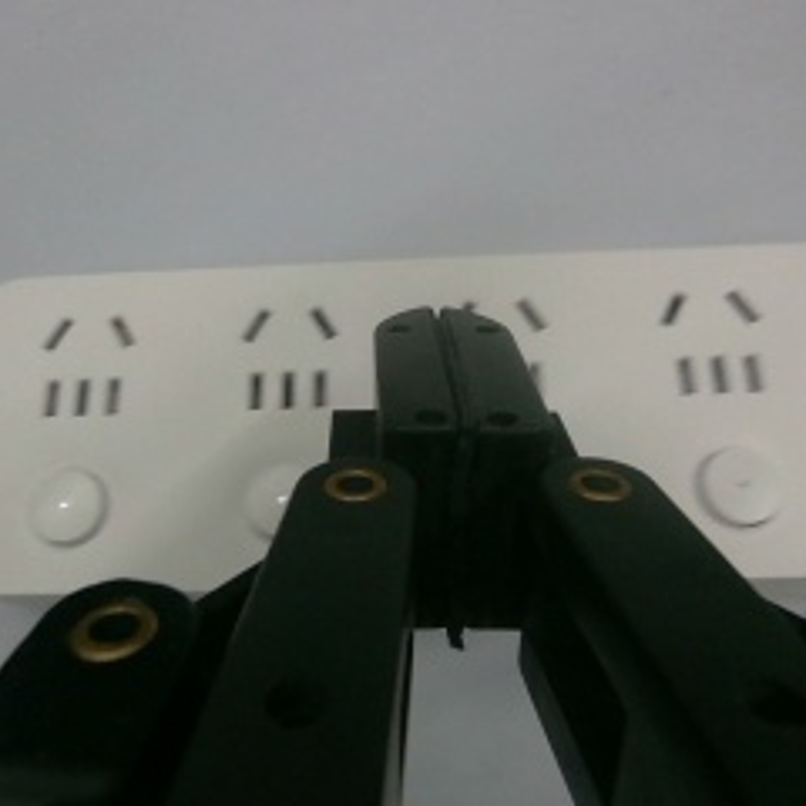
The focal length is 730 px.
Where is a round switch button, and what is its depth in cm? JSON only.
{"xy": [740, 478], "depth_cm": 13.4}
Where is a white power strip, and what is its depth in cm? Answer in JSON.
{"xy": [750, 371], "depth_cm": 14.2}
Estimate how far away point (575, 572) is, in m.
0.068
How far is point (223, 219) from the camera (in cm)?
19.6
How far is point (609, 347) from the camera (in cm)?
14.5
